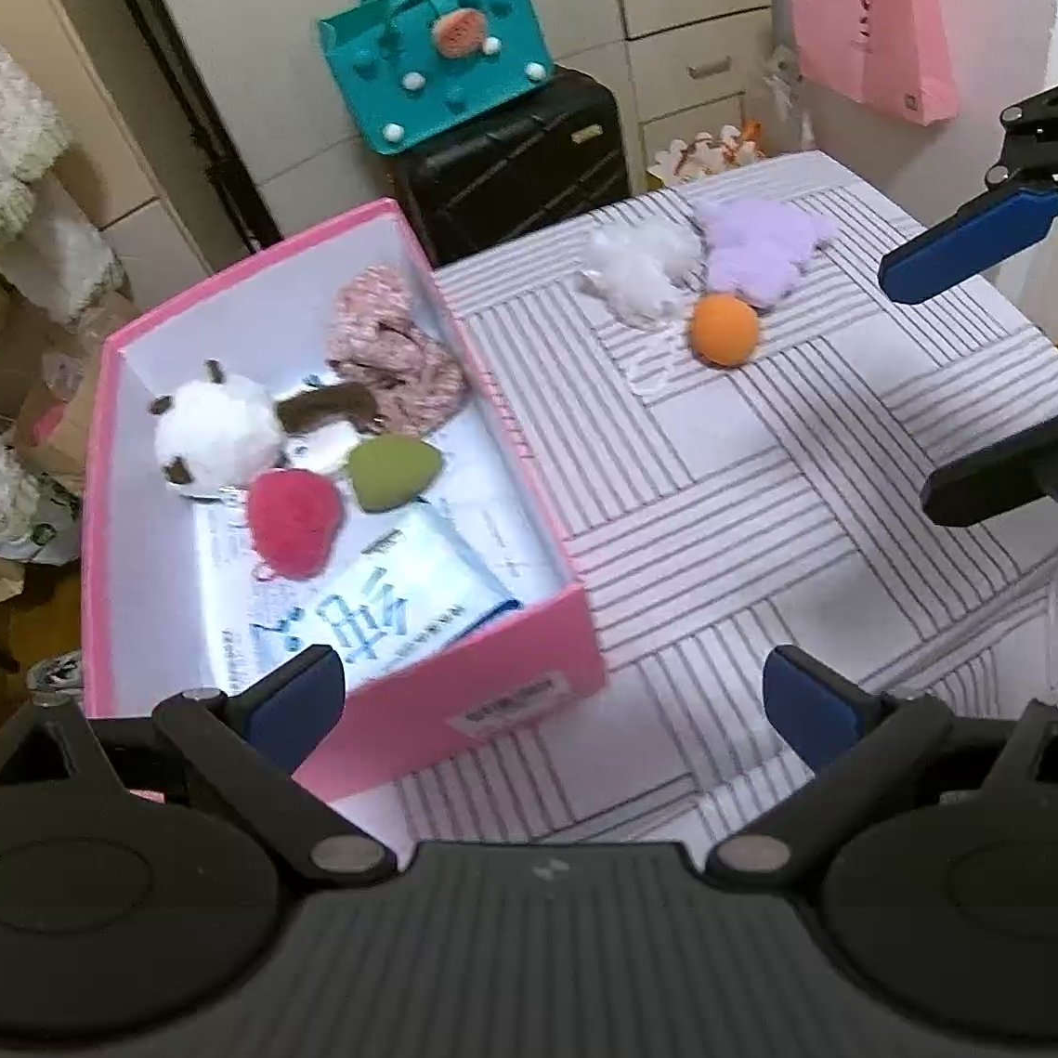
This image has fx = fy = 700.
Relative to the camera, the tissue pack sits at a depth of 13 inches.
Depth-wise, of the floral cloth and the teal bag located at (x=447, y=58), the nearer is the floral cloth.
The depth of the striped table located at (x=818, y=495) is 14 inches.
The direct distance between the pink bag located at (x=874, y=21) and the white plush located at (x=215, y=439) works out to 42 inches.
